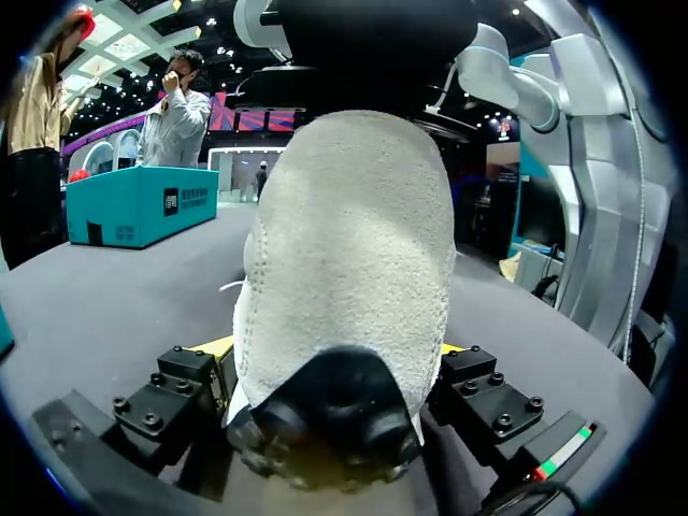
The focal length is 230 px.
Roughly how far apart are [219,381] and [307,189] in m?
0.08

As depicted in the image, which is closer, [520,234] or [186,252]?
[186,252]

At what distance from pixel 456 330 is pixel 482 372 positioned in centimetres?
12.5

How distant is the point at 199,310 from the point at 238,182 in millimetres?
5861

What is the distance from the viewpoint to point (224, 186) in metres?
5.10

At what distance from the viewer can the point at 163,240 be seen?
0.35m

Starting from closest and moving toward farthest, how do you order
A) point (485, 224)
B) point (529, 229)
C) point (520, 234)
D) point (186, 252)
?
point (186, 252)
point (529, 229)
point (520, 234)
point (485, 224)

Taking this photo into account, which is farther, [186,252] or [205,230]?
[205,230]

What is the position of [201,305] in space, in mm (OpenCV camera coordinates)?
(-120, 43, 174)

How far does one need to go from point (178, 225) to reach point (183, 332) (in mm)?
374

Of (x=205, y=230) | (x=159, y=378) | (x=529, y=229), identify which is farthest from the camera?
(x=529, y=229)

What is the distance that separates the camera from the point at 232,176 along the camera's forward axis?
5087mm

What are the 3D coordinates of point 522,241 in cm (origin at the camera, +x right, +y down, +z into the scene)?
(110.5, -9.5, 101.0)

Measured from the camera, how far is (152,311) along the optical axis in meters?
0.15

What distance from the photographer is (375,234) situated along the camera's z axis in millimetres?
61

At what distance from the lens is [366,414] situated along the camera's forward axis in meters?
0.05

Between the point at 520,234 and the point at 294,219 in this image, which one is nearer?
the point at 294,219

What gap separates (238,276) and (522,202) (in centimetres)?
136.3

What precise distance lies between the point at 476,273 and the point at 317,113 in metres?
0.36

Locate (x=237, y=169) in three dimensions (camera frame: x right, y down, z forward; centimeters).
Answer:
(-250.1, -222.0, 505.3)

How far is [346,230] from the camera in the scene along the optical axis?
6.1 centimetres

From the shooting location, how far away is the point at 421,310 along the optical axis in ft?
0.20

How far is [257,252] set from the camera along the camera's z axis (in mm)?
62
